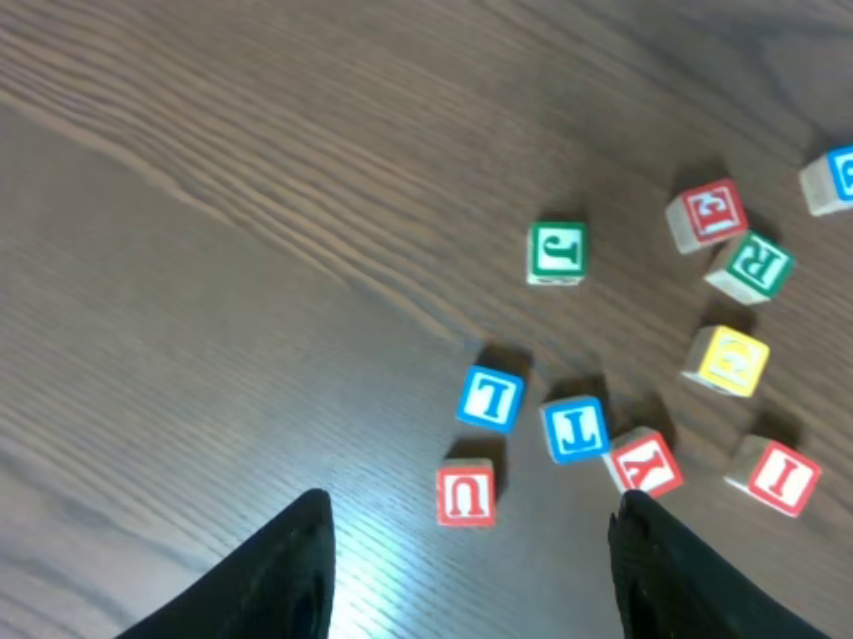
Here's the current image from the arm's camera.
Input: Treating the picture as a map oriented with south at the top, which is further south: the blue block seen at <493, 389> or the cube seen at <845, 180>?
Output: The cube
Input: Of the blue block seen at <493, 389> and the cube seen at <845, 180>, how many sit further right in the photo than the cube seen at <845, 180>: none or one?
Output: None
Input: If a robot mixed up left and right and fetched what it thought was the right one of the cube seen at <845, 180> and the blue block seen at <493, 389> in this image, which would it bring, the blue block seen at <493, 389> or the cube seen at <845, 180>?
Output: The blue block
